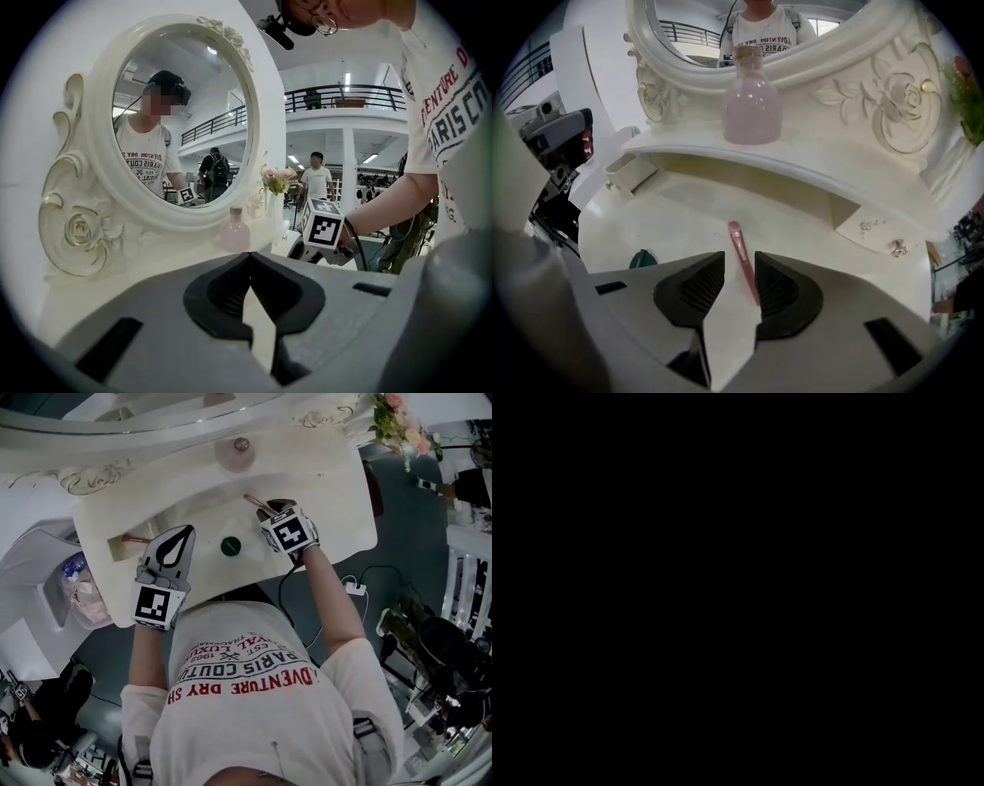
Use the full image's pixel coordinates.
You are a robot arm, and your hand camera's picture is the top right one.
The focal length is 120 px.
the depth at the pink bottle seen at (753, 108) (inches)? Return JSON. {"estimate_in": 4.1}
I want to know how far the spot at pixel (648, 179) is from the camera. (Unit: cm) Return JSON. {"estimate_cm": 26.6}
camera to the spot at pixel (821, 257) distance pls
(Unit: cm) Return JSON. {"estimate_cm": 12.2}
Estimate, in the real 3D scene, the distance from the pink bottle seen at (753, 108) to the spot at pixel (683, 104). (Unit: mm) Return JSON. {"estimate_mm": 226}
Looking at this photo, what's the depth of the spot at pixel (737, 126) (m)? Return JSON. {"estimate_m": 0.129}
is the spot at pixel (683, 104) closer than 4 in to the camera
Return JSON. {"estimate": false}
